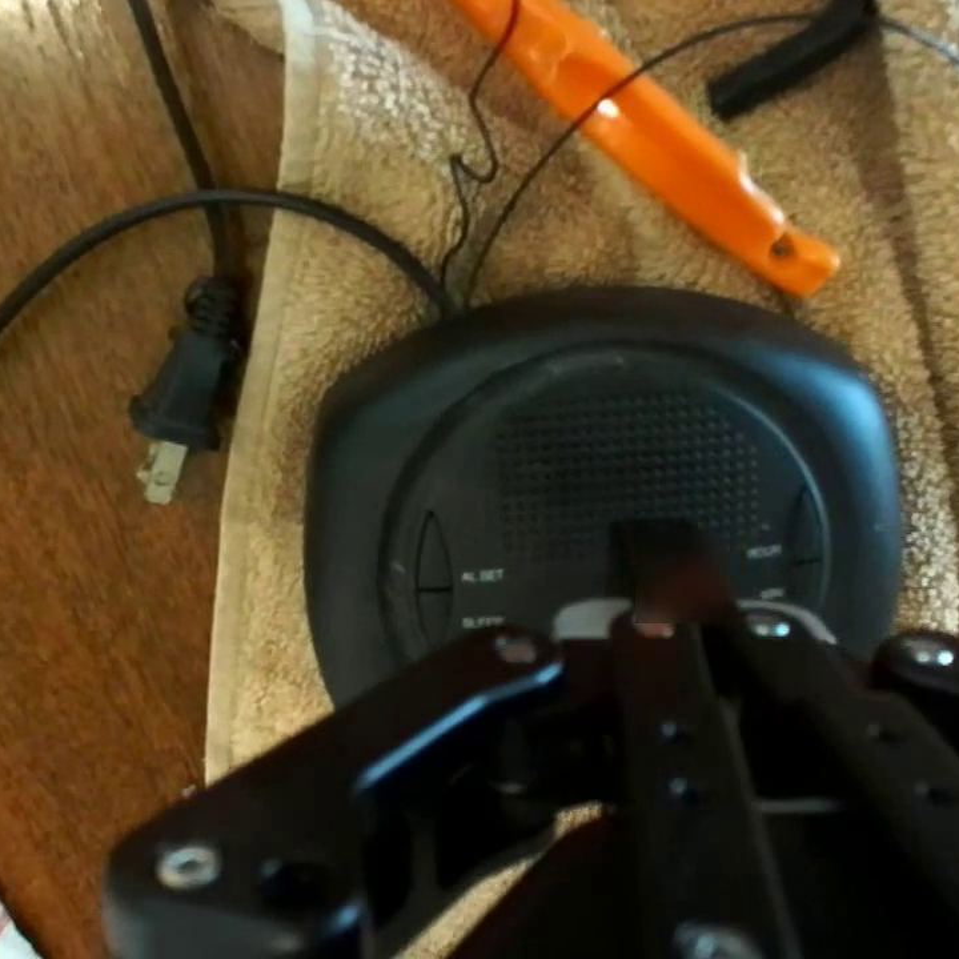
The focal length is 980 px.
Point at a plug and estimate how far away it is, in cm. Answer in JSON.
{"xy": [176, 408], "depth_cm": 22.2}
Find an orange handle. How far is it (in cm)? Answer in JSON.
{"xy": [643, 131], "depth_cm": 20.7}
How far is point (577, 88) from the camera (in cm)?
20.6
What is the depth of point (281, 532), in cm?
24.4
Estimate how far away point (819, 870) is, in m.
0.09
